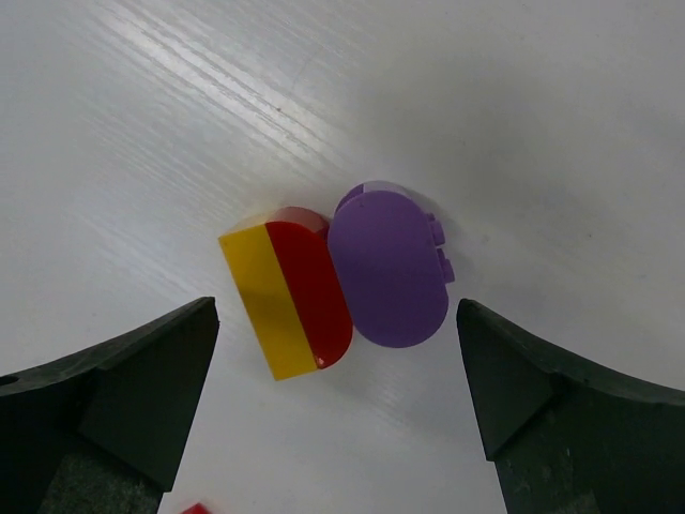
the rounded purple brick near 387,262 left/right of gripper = right
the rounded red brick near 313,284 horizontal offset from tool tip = left: 1 centimetre
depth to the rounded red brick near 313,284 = 16 centimetres
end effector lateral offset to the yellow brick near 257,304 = left: 3 centimetres
